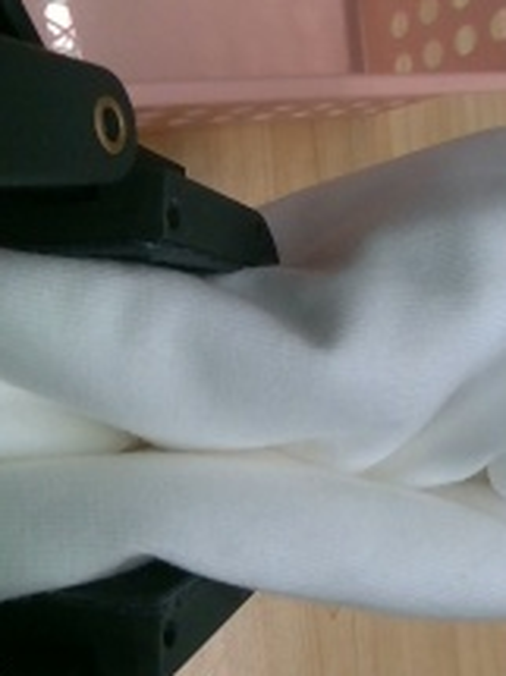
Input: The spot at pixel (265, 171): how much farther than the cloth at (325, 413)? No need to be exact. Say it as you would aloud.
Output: Eighteen centimetres
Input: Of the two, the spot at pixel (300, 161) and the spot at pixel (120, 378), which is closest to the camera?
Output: The spot at pixel (120, 378)
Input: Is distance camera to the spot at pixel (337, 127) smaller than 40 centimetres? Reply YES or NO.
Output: YES
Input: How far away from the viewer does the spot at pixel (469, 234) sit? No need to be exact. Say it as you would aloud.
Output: Eight centimetres
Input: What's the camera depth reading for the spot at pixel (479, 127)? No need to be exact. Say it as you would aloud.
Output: Thirty centimetres
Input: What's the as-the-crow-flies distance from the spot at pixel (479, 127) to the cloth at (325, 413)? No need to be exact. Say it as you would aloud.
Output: Twenty-six centimetres
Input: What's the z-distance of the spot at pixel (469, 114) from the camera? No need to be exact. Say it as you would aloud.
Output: Twenty-nine centimetres
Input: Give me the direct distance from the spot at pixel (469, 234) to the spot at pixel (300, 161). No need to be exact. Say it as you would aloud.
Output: Nineteen centimetres
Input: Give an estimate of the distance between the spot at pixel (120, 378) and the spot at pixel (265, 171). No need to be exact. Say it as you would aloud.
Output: Twenty centimetres
